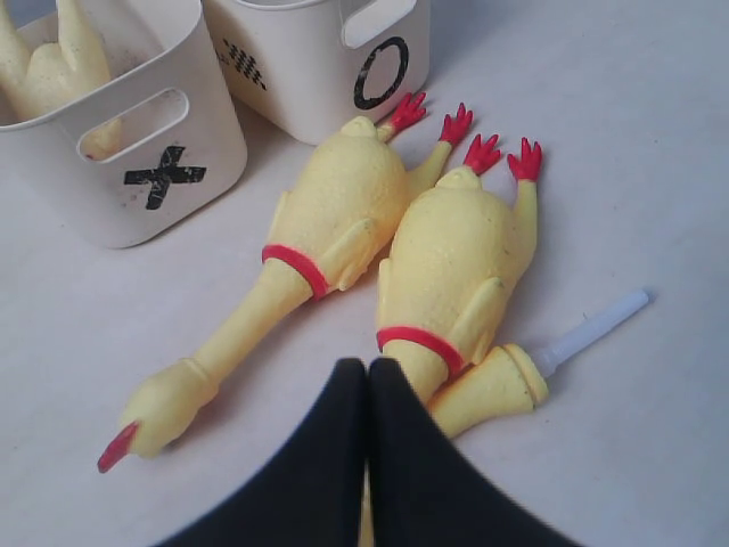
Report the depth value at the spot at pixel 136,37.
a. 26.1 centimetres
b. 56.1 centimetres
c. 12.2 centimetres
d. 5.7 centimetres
b

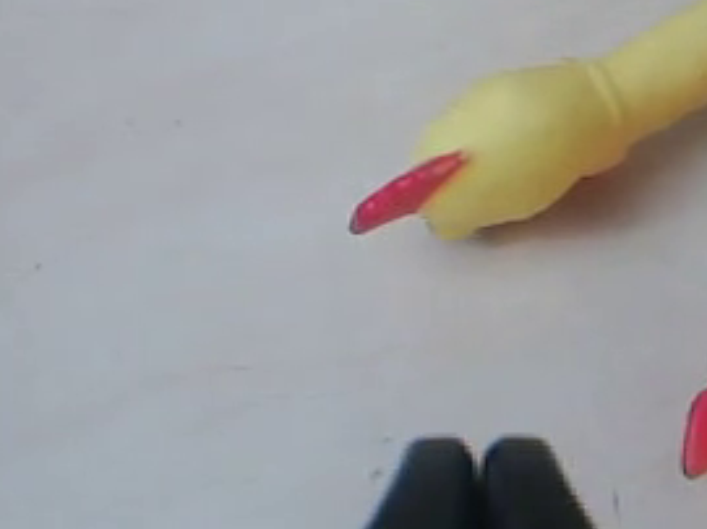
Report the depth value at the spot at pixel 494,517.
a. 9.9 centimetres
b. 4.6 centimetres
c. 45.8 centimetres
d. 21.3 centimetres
a

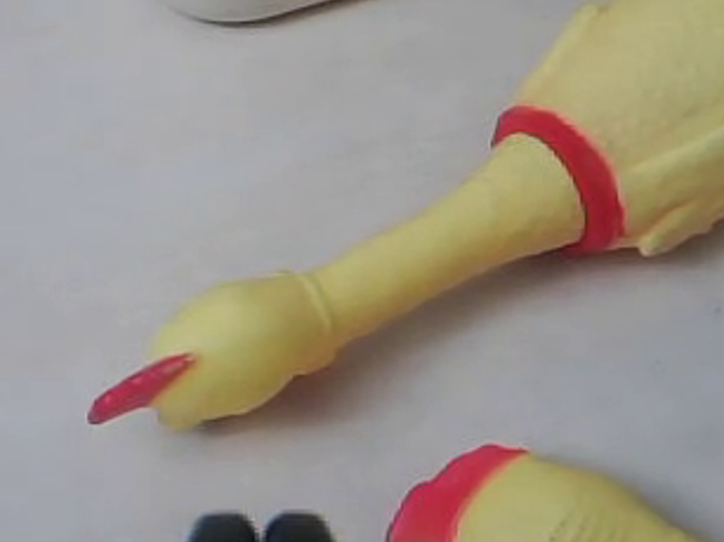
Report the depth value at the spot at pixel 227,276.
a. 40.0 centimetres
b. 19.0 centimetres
a

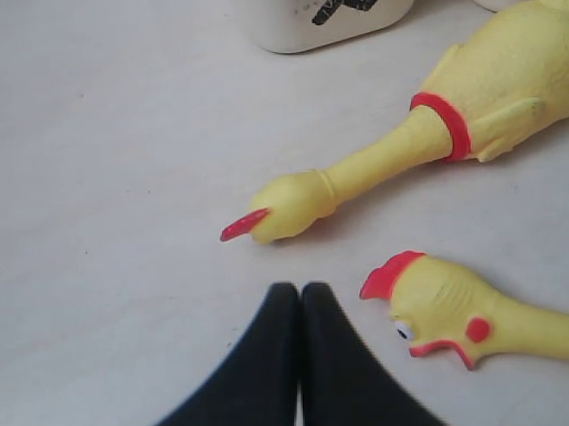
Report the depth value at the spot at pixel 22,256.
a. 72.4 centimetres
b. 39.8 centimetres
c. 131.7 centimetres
b

